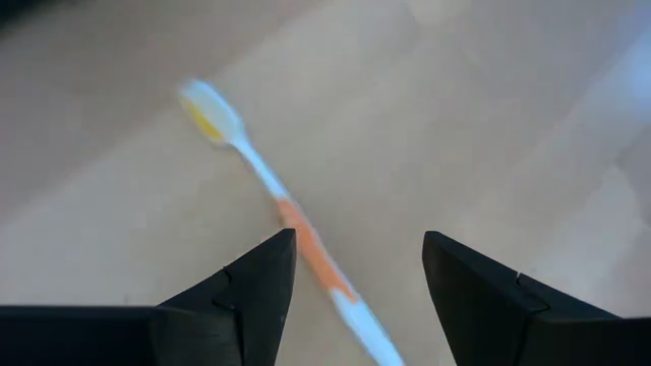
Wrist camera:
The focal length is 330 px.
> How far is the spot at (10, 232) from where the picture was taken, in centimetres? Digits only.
13.5
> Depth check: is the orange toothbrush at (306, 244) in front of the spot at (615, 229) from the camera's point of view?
yes
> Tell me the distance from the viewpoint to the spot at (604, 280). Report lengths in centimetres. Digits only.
20.8
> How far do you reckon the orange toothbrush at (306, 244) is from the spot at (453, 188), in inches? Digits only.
3.5
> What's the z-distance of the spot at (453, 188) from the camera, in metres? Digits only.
0.186
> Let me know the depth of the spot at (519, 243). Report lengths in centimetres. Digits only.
19.4
